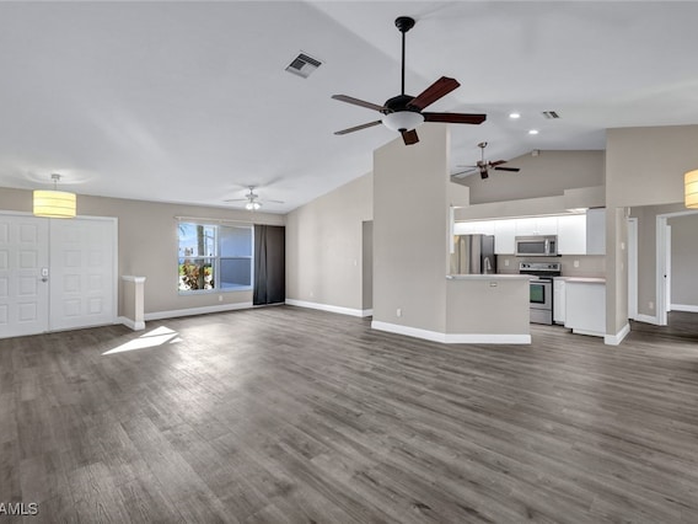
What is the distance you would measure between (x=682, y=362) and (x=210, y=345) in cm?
645

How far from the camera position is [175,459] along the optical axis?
237 cm

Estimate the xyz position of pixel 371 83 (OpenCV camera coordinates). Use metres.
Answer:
(0.27, -2.12, 4.14)

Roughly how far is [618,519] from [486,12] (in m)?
3.54

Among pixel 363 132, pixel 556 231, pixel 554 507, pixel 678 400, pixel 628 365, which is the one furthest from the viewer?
pixel 556 231

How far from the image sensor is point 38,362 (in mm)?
4547

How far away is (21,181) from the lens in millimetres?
5560

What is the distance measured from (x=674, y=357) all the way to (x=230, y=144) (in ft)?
22.4

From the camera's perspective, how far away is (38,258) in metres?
6.12

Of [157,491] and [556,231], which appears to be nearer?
[157,491]

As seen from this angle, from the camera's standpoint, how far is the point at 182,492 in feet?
6.67

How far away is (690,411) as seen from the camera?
3088 mm

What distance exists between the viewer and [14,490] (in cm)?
206

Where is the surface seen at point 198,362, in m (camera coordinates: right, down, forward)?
(-1.95, 1.29, 4.50)

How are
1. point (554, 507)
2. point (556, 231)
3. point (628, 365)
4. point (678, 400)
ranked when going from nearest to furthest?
1. point (554, 507)
2. point (678, 400)
3. point (628, 365)
4. point (556, 231)

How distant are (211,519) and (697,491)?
2762 millimetres

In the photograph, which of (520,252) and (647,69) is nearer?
(647,69)

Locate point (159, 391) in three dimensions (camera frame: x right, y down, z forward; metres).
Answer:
(-1.93, 1.32, 3.54)

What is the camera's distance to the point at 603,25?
2.82m

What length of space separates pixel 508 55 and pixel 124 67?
12.0 feet

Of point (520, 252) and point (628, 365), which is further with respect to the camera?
point (520, 252)

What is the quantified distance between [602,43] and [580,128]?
274cm

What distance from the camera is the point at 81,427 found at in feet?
9.21
